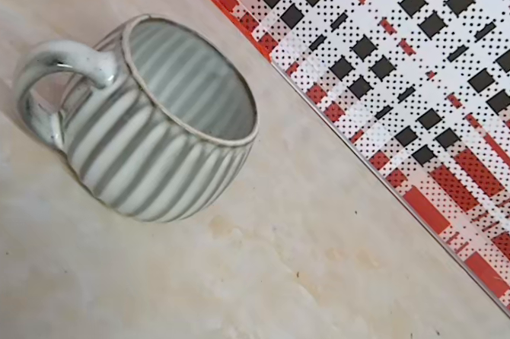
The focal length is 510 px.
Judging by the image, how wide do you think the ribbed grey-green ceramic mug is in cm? 10 centimetres.
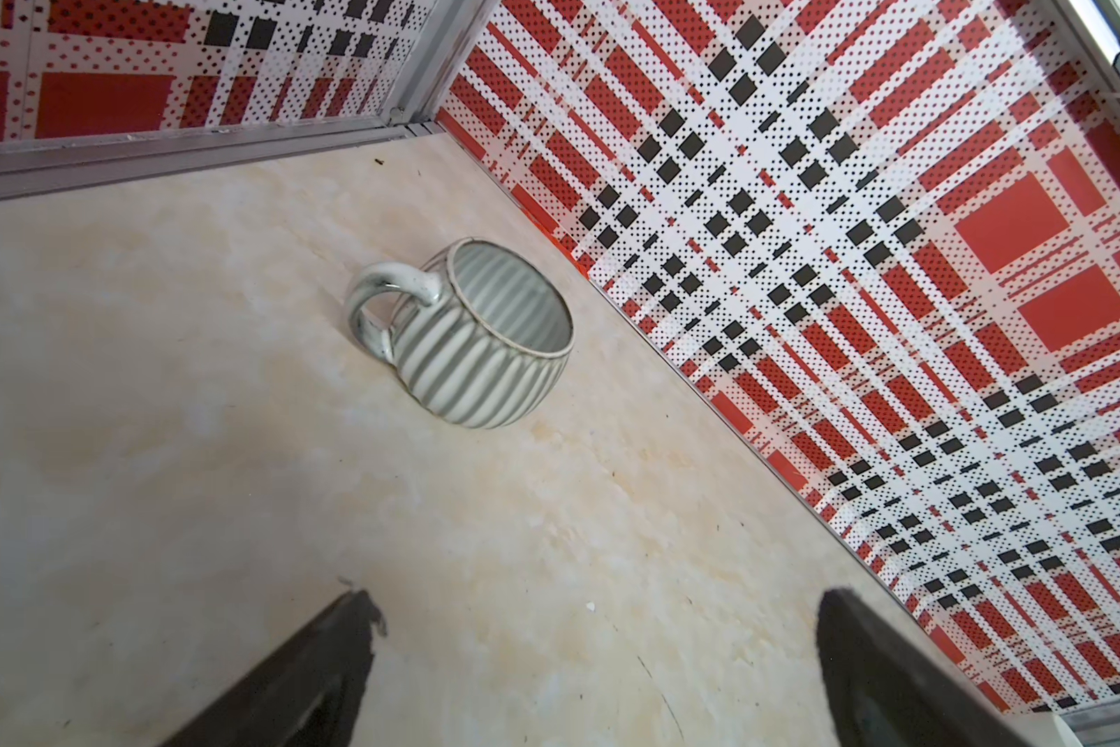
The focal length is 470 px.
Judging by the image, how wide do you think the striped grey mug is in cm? 10 centimetres.
